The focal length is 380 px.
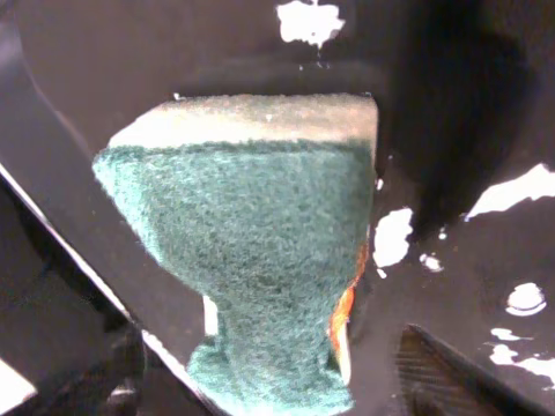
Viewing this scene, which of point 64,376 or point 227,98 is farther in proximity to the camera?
point 227,98

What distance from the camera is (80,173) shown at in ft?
0.398

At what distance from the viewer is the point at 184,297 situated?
0.478ft

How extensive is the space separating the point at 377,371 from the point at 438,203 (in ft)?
0.256

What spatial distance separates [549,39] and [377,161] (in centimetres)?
4.0

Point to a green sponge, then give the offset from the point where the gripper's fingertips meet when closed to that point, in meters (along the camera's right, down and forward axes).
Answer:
(249, 231), offset (-0.003, -0.030, -0.025)

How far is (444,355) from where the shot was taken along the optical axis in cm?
7.4

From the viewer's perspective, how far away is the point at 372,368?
141mm

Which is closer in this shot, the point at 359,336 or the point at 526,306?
the point at 526,306

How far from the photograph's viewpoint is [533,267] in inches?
3.88

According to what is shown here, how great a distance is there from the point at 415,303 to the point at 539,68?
2.83 inches

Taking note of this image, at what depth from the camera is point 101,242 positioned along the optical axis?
5.47 inches

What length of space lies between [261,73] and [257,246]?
4.2 centimetres

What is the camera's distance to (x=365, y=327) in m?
0.129

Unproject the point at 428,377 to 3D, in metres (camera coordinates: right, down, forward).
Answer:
(0.031, 0.034, 0.076)

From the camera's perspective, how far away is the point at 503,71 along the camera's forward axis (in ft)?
0.244

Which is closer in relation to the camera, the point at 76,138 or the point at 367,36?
the point at 367,36

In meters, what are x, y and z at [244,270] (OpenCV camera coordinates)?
(-0.007, 0.013, 0.075)
